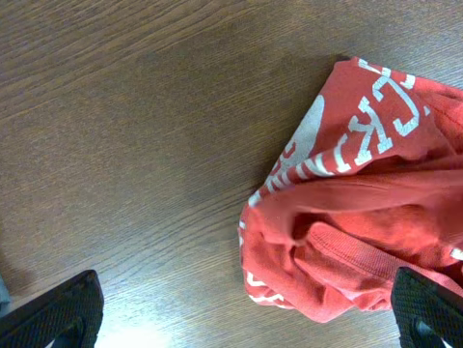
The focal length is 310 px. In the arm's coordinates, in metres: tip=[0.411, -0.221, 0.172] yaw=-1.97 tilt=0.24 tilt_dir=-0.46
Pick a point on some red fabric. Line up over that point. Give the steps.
Red fabric: at (401, 179)
Going straight down, the gripper lands at: (245, 168)
Offset right in the picture ~ 0.113 m
Offset up in the picture ~ 0.002 m
Picture right, in the arm's axes = (cos(yaw), sin(yaw)) = (cos(-1.97), sin(-1.97)) = (-0.389, -0.921)
Picture up, in the arm's axes = (-sin(yaw), cos(yaw)) = (0.921, -0.389)
Move = offset right * picture right + offset up * picture up = 0.113 * (-0.389, -0.921) + 0.002 * (0.921, -0.389) = (-0.042, -0.105) m
Target = tip + move = (0.411, -0.221) + (-0.042, -0.105) = (0.369, -0.326) m
Length of the move = sqrt((-0.042)**2 + (-0.105)**2) = 0.113 m
Lined up already (within 0.02 m)? 0.113 >= 0.02, so no
